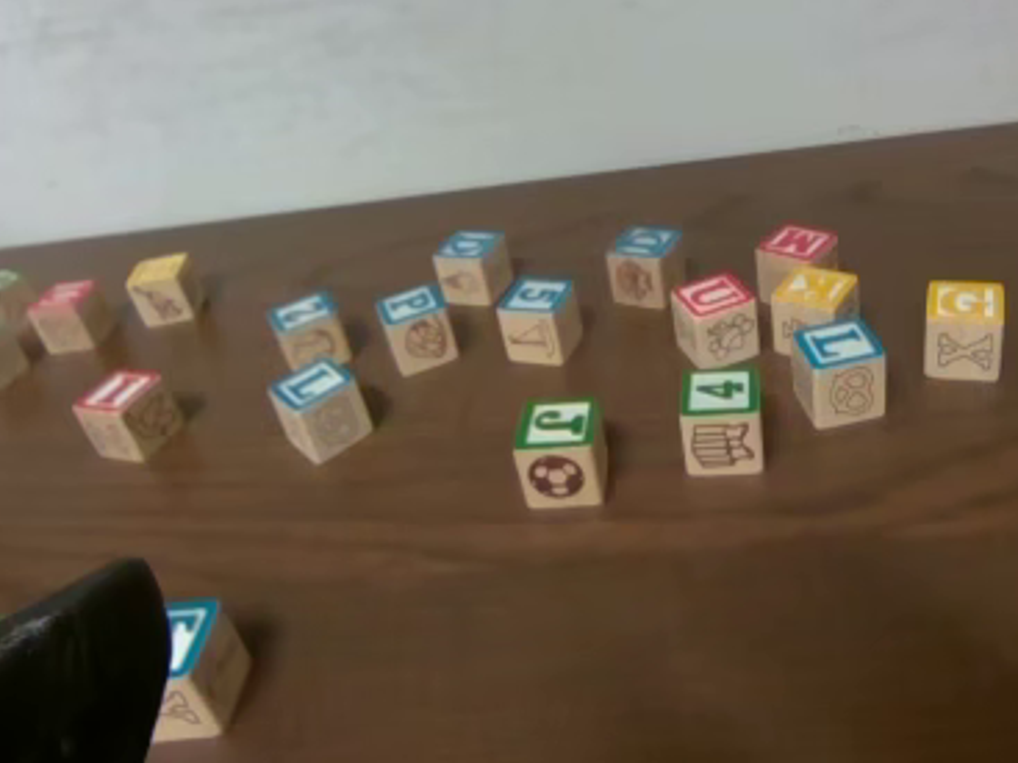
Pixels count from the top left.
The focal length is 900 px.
The camera sees the block at pixel (963, 303) at a depth of 14.7in.
Edge to edge, the block at pixel (963, 303) spans 1.1in.
At its longest, the block at pixel (963, 303) measures roughly 1.6in.
